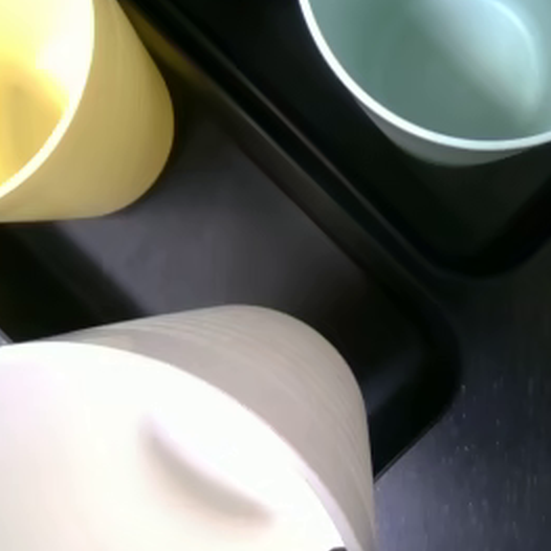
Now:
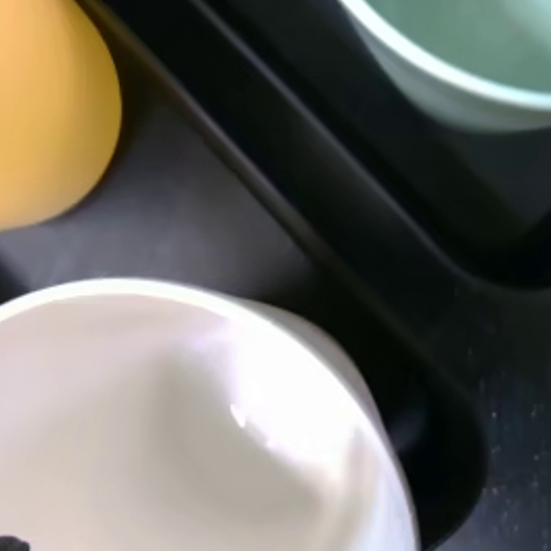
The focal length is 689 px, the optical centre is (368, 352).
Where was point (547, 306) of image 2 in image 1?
[504, 300]
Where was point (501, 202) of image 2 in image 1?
[466, 219]
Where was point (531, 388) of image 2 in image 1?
[492, 365]
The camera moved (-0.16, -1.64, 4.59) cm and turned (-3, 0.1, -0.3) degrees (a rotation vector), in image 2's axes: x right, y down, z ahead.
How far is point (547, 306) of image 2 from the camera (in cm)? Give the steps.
Same point in image 1: (504, 300)
Lens distortion: small
Corrected for the turn = (504, 300) rotated by (3, -0.1, 0.3) degrees = (504, 264)
Parallax in x = 504 - 547 = -43 px
Pixels from centre = 504 - 368 = 136 px
Depth = (focal length × move right - pixels from centre × move ahead) / parallax = (689 × (-0.16) - 136 × 4.59) / (-43) = (-110.24 - 624.24) / (-43) = -734.48 / (-43) = 17.1 cm
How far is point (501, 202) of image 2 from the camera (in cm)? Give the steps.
Same point in image 1: (466, 219)
Lens distortion: small
Corrected for the turn = (466, 219) rotated by (3, -0.1, 0.3) degrees = (467, 182)
Parallax in x = 467 - 501 = -34 px
Pixels from centre = 467 - 368 = 99 px
Depth = (focal length × move right - pixels from centre × move ahead) / parallax = (689 × (-0.16) - 99 × 4.59) / (-34) = (-110.24 - 454.41) / (-34) = -564.65 / (-34) = 16.6 cm
